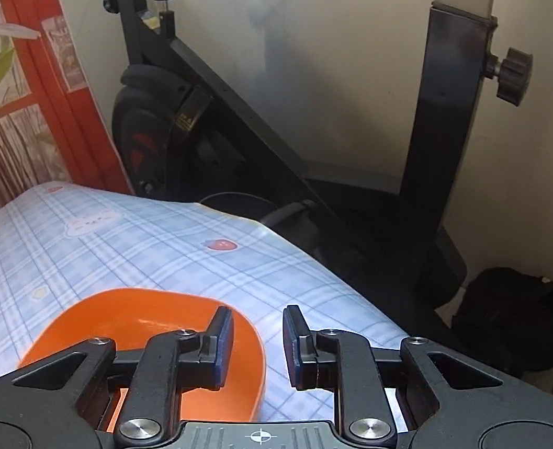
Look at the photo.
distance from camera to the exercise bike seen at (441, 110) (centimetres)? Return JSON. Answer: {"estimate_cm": 35.3}
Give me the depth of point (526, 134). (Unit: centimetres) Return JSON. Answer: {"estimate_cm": 54.9}
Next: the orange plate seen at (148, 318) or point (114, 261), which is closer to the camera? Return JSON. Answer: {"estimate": "orange plate seen at (148, 318)"}
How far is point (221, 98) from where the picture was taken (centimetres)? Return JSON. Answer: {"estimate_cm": 57.8}
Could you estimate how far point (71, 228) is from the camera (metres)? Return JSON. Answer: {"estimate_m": 0.360}
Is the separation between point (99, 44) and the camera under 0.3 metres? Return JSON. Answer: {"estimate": false}
